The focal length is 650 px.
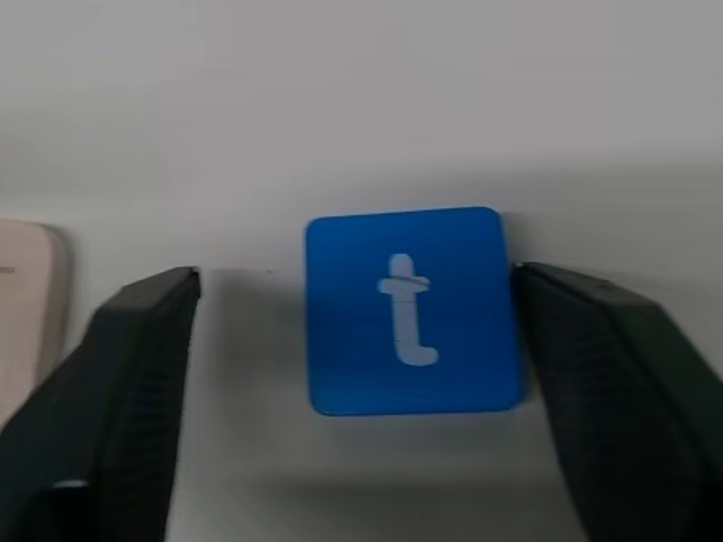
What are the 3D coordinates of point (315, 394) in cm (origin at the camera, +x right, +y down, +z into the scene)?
(-0.7, 1.8, 9.7)

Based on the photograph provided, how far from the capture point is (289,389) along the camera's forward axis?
10.8 centimetres

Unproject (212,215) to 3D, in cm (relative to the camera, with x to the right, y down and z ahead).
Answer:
(-2.8, -1.0, 11.7)

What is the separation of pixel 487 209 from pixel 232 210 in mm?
46

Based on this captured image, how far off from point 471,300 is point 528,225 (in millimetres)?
22

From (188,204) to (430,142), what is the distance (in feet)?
0.153

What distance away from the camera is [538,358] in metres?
0.095

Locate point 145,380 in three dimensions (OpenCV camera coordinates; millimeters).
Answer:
(-24, 12, 69)

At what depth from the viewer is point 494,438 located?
106mm

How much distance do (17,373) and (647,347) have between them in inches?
3.89

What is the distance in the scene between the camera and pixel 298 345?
11.0 centimetres

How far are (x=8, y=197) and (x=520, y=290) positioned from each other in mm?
96

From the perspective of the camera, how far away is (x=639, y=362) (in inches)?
2.85

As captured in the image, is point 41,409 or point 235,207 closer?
point 41,409

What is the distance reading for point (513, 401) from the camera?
9.6 cm

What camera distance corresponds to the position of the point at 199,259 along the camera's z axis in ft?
0.376

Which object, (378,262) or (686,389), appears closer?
(686,389)

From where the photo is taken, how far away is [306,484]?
0.335ft

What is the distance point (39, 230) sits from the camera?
4.46 inches

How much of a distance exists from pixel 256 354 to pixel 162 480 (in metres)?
0.037

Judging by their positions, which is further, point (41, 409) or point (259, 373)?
point (259, 373)
